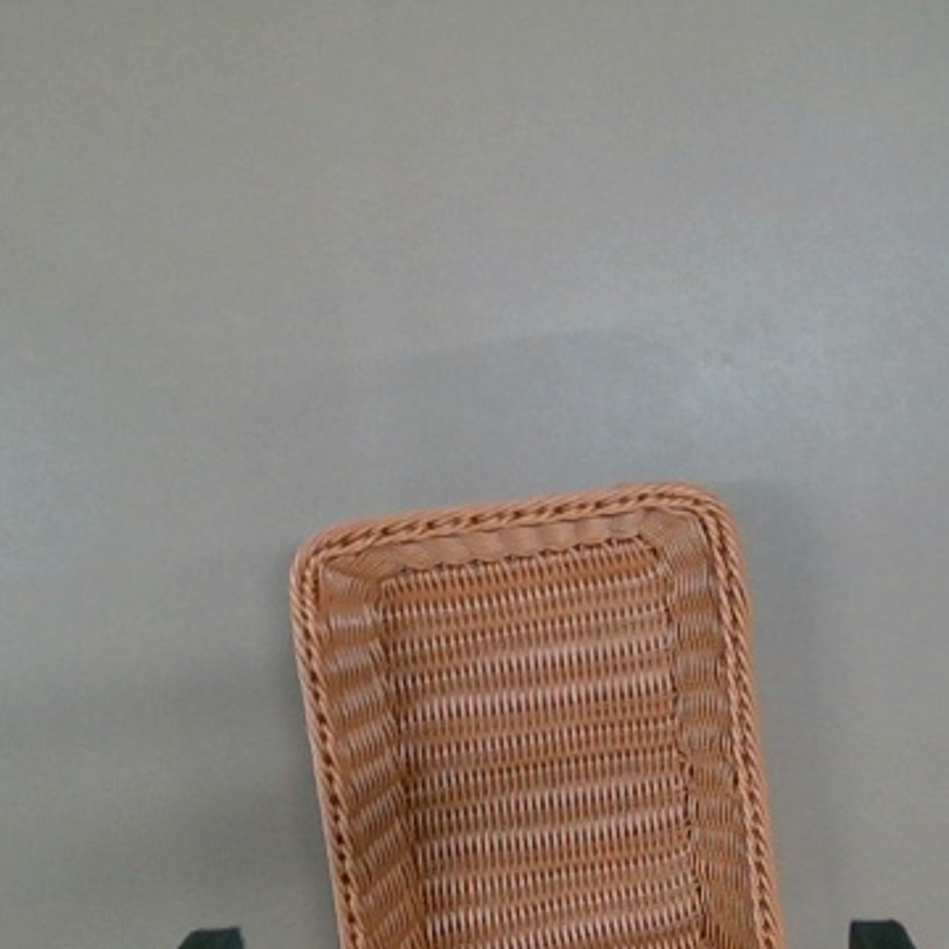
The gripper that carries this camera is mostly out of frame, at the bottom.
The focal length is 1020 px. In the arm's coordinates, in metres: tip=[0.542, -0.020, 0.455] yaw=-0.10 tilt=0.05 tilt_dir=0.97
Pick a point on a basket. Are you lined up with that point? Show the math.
Basket: pixel (525, 673)
Spot straight below the gripper: (575, 618)
Offset right in the picture ≈ -0.030 m
Offset up in the picture ≈ -0.033 m
Picture right, in the arm's axes = (cos(yaw), sin(yaw)) = (cos(-0.10), sin(-0.10)) = (0.995, -0.100)
Picture up, in the arm's axes = (-sin(yaw), cos(yaw)) = (0.100, 0.995)
Move = offset right × picture right + offset up × picture up = -0.030 × (0.995, -0.100) + (-0.033) × (0.100, 0.995) = (-0.033, -0.030) m
New position = tip + move = (0.542, -0.020) + (-0.033, -0.030) = (0.509, -0.050) m
Distance to move = √((-0.033)² + (-0.030)²) = 0.045 m
Lined up (within 0.02 m)? 0.045 ≥ 0.02, so no
